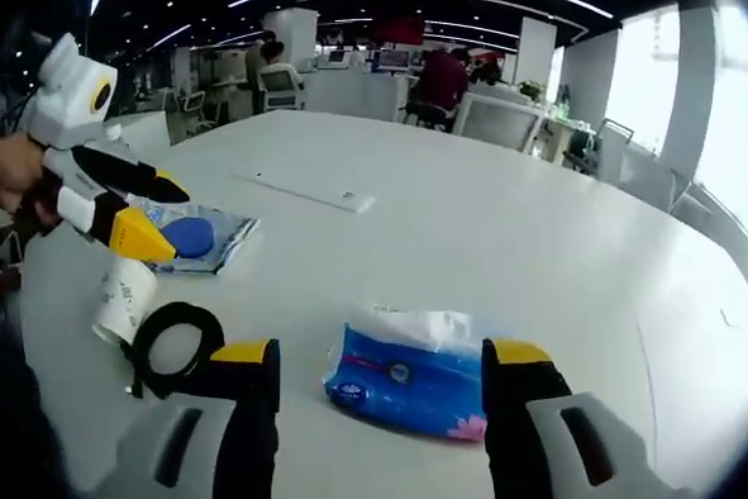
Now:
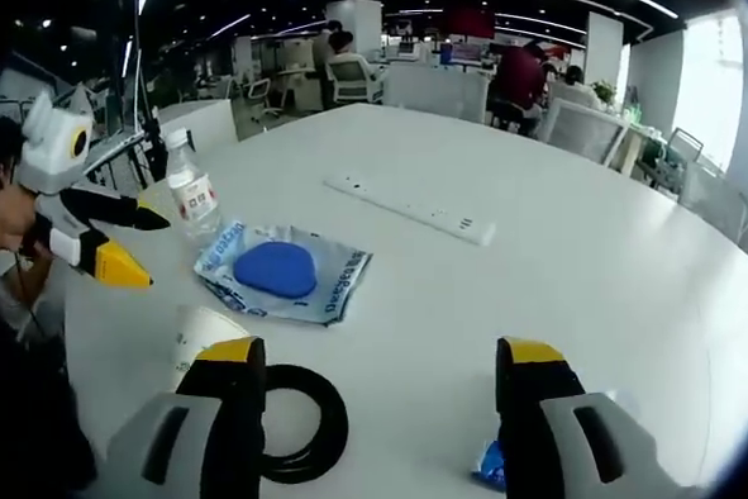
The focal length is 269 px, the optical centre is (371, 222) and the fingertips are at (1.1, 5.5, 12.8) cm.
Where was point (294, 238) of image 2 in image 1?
[200, 214]
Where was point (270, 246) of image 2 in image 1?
[182, 221]
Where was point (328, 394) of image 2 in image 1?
[209, 322]
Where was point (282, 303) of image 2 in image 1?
[186, 260]
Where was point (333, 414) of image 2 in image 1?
[209, 337]
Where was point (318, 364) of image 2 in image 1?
[205, 302]
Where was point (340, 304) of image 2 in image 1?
[224, 253]
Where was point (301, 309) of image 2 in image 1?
[198, 263]
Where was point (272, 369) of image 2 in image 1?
[168, 306]
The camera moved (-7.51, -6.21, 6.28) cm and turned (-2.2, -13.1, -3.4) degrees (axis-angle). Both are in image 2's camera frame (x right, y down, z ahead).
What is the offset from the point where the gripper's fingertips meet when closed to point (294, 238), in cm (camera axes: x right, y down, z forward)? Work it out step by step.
Same point in image 1: (200, 214)
Lens distortion: too large to triangulate
Depth by eye ≈ 34.1 cm
Right of the camera ≈ -10.1 cm
Down from the camera ≈ 2.2 cm
From the fingertips = (right, down, depth) - fingertips = (-10.1, 2.2, 34.1) - (1.1, 5.5, 12.8) = (-11.2, -3.3, 21.3) cm
Is that point where the fingertips would close? no
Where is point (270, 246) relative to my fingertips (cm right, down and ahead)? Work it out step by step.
Same point in image 1: (182, 221)
Lens distortion: too large to triangulate
Depth by eye ≈ 32.1 cm
Right of the camera ≈ -12.8 cm
Down from the camera ≈ 3.1 cm
From the fingertips = (right, down, depth) - fingertips = (-12.8, 3.1, 32.1) - (1.1, 5.5, 12.8) = (-13.9, -2.4, 19.3) cm
Is that point where the fingertips would close? no
